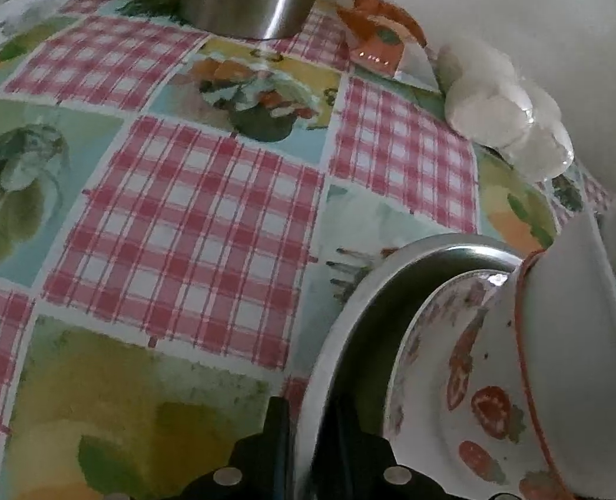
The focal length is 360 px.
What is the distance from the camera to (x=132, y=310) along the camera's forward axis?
14.8 cm

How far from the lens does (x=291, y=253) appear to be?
18.9 centimetres

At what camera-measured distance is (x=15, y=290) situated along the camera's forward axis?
13.0cm

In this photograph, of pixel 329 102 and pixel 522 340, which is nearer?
pixel 522 340

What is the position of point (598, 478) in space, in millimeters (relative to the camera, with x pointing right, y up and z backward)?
(84, -60, -62)

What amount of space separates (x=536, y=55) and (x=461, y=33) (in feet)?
0.376

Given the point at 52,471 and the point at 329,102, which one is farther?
the point at 329,102

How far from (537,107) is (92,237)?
37.2 centimetres

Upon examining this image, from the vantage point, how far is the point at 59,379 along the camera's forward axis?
4.80 inches

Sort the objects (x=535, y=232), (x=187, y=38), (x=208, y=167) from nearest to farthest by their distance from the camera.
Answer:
1. (x=208, y=167)
2. (x=187, y=38)
3. (x=535, y=232)

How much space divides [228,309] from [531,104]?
0.310 m

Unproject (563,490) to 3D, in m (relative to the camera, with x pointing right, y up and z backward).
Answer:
(0.078, -0.067, -0.069)

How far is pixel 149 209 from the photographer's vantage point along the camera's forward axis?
0.568 ft

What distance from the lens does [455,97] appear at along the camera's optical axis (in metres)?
0.279

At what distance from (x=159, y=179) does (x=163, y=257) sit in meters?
0.048

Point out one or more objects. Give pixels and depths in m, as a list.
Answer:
- strawberry-printed bowl (487, 411): 0.101 m
- steel basin (364, 290): 0.130 m
- snack packet (382, 40): 0.268 m
- floral-rimmed plate (420, 335): 0.140 m

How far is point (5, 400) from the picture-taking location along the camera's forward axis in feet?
0.350

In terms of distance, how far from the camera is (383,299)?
13.4 cm
